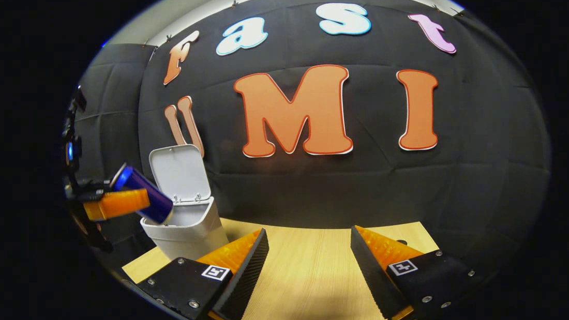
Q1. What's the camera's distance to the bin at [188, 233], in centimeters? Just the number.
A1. 32.2

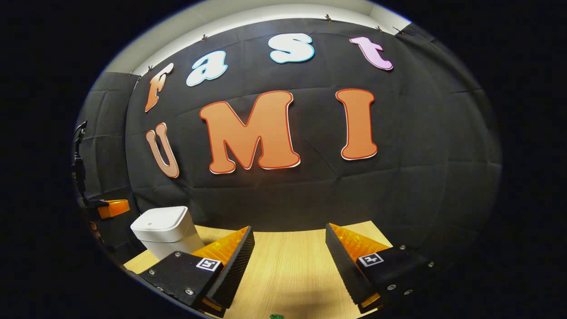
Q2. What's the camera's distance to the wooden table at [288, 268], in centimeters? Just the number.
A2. 43.0

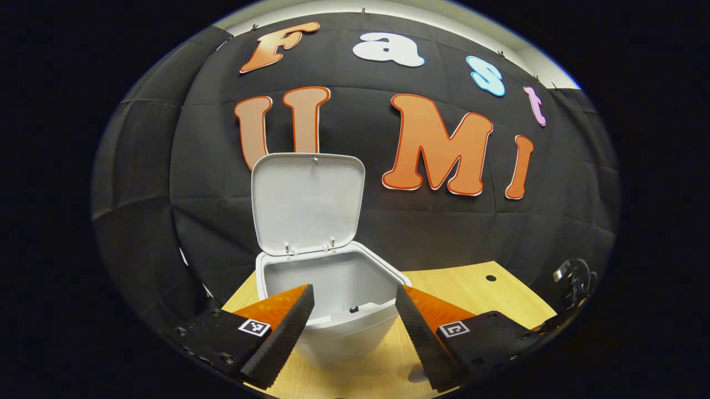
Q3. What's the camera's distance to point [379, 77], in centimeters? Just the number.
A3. 40.3

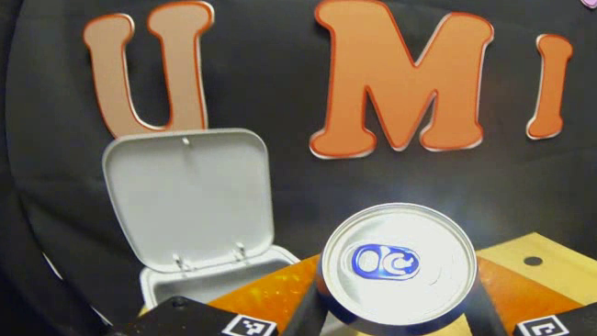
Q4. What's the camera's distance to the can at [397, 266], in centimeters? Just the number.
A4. 10.6

